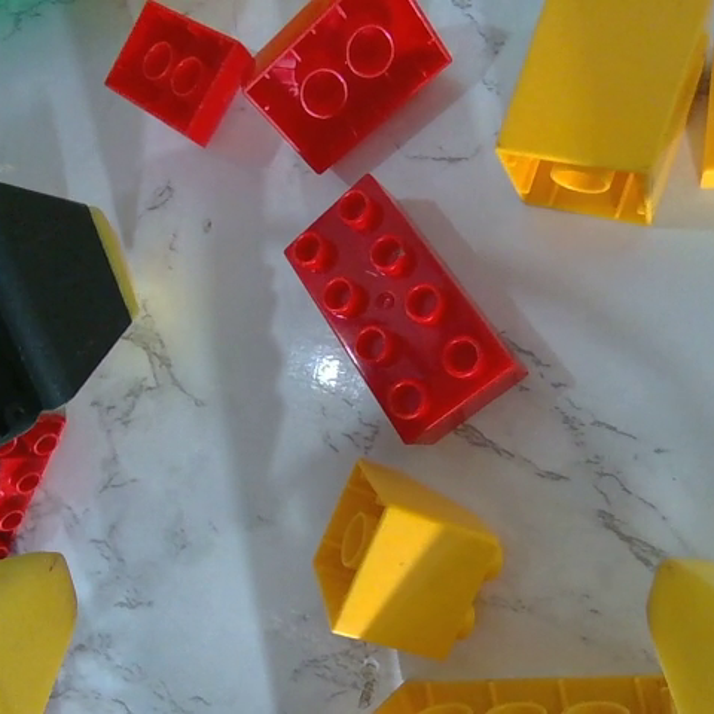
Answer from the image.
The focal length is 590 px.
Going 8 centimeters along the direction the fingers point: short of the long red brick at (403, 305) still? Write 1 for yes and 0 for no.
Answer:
0
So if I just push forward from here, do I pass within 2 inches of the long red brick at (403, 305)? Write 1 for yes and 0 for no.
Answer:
1
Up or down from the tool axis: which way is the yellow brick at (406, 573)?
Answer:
Down.
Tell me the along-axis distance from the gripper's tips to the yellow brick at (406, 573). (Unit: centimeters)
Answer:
2.7 centimeters.
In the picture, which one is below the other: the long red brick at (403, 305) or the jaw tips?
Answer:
The jaw tips.
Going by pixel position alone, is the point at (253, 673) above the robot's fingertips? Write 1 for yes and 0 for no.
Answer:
0.
